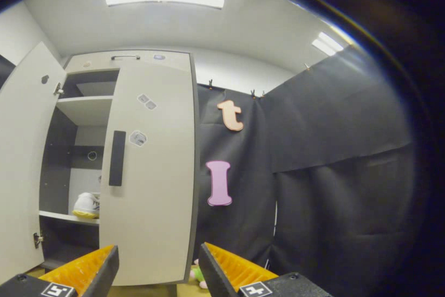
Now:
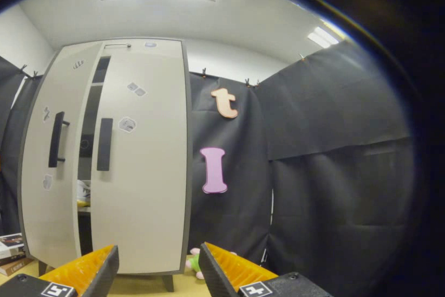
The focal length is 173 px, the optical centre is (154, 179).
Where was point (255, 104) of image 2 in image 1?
[260, 116]
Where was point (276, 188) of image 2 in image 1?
[280, 200]
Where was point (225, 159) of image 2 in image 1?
[230, 172]
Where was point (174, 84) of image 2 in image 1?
[182, 96]
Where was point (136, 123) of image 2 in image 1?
[147, 137]
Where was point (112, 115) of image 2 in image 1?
[123, 128]
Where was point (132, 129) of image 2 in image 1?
[143, 143]
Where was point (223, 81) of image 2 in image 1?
[229, 92]
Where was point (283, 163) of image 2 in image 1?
[288, 175]
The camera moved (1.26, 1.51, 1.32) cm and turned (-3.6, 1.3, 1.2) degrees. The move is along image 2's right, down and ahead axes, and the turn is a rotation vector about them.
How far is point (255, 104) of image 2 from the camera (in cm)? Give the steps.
Match in image 1: (260, 116)
Lens distortion: too large to triangulate
Estimated depth ≈ 108.0 cm
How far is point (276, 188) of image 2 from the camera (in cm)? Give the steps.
Match in image 1: (280, 200)
Lens distortion: too large to triangulate
Estimated depth ≈ 100.0 cm
